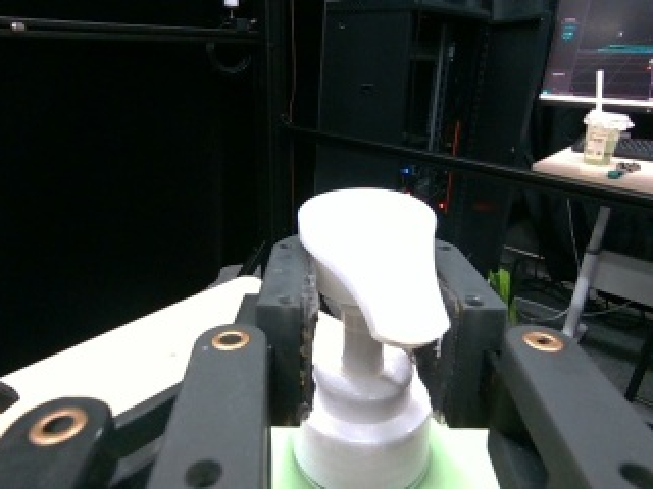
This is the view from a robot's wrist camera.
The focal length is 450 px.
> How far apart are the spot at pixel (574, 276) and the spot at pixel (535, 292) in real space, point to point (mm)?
approx 172 mm
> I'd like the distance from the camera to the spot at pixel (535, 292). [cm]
It's roughly 199.1 cm from the lens.
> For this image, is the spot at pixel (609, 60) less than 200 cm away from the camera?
yep
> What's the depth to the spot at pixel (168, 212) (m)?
Its depth is about 1.449 m.
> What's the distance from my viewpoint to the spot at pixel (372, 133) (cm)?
The camera is 158.0 cm from the spot at pixel (372, 133).
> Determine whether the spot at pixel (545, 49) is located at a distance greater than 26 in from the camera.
yep
